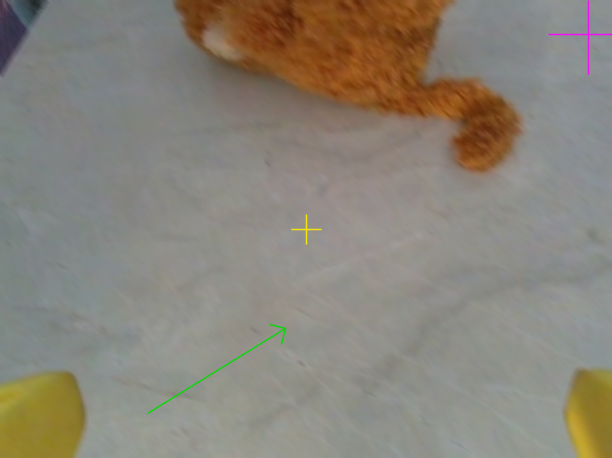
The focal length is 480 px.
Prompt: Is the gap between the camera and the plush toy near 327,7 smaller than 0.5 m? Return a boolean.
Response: true

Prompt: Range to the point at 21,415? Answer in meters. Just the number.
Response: 0.079

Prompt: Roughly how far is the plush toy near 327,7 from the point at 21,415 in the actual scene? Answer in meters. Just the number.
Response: 0.229

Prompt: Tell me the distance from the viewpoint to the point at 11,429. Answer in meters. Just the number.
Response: 0.077

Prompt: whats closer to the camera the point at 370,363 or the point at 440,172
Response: point at 370,363

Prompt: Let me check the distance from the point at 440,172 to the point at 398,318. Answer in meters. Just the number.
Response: 0.092

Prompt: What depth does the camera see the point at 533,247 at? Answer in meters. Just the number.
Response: 0.234

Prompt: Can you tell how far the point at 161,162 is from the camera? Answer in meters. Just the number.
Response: 0.303

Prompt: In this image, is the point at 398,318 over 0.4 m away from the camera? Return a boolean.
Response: false

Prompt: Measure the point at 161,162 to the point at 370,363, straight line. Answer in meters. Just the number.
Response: 0.179

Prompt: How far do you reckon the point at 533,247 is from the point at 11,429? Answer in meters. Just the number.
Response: 0.224

